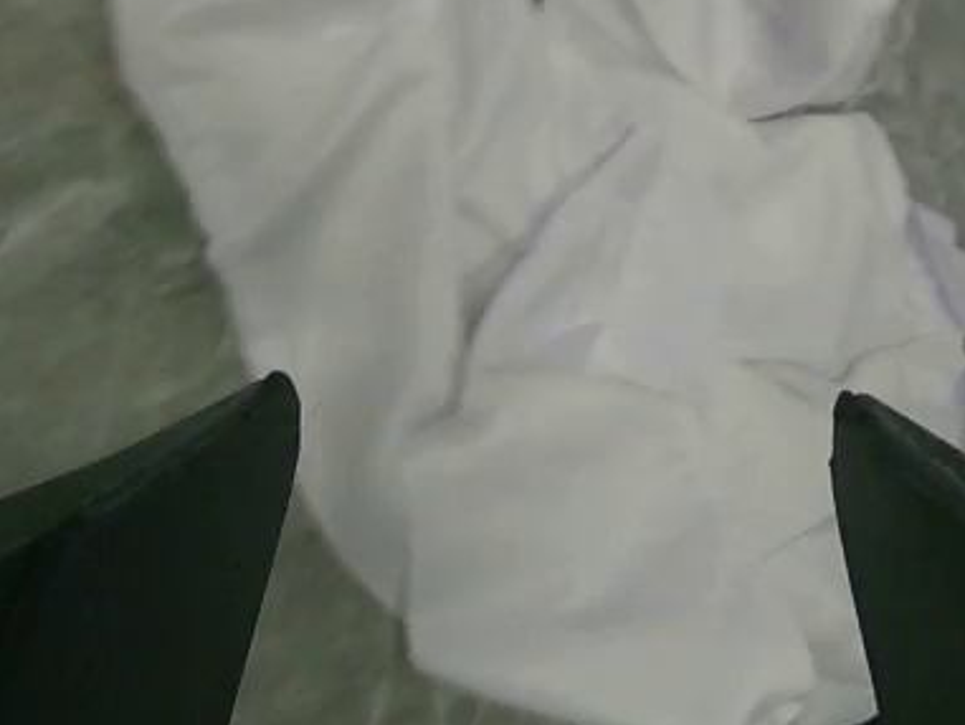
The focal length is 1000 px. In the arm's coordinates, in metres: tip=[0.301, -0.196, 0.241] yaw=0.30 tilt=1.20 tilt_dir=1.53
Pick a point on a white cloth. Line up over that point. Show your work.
White cloth: at (568, 302)
Going straight down, the gripper lands at: (138, 441)
Offset right in the picture: about 0.151 m
Offset up in the picture: about 0.060 m
Picture right, in the arm's axes = (cos(yaw), sin(yaw)) = (cos(0.30), sin(0.30)) = (0.955, 0.296)
Picture up, in the arm's axes = (-sin(yaw), cos(yaw)) = (-0.296, 0.955)
Move = offset right * picture right + offset up * picture up = 0.151 * (0.955, 0.296) + 0.060 * (-0.296, 0.955) = (0.126, 0.102) m
New position = tip + move = (0.301, -0.196) + (0.126, 0.102) = (0.427, -0.094) m
Distance to move = sqrt(0.126^2 + 0.102^2) = 0.162 m
Already lined up (within 0.02 m)? 0.162 >= 0.02, so no
